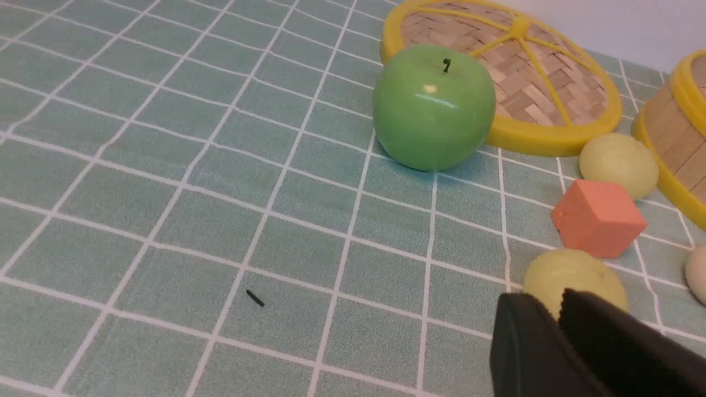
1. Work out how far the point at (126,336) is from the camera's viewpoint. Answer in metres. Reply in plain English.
The estimated depth of the point at (126,336) from the camera is 0.211 m.
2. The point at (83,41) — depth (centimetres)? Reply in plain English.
Along the camera's viewing axis, the point at (83,41) is 33.4 cm out.
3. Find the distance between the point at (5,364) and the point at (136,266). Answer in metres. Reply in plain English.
The point at (136,266) lies at a distance from the point at (5,364) of about 0.062 m.
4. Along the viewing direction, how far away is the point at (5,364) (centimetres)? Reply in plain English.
Seen from the camera, the point at (5,364) lies at a depth of 19.2 cm.
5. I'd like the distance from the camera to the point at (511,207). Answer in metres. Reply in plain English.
The point at (511,207) sits 0.331 m from the camera.
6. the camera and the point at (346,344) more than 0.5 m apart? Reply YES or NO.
NO.
